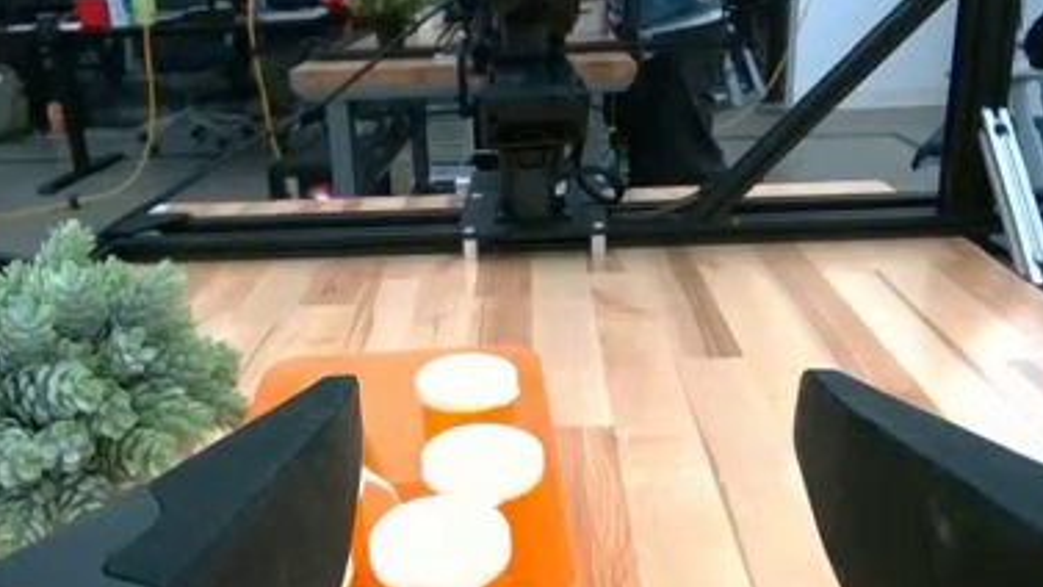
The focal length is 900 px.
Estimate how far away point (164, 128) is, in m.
4.17
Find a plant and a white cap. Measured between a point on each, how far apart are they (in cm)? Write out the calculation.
Plant: at (29, 391), depth ≈ 30.9 cm
White cap: at (438, 541), depth ≈ 29.1 cm
Difference across the image ≈ 15.0 cm
Depth difference = 30.9 - 29.1 = 1.8 cm
Total distance = √(difference across the image² + depth difference²) = √(15.0² + 1.8²) = 15.1 cm
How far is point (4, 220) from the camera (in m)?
3.61
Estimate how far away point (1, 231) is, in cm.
351.6
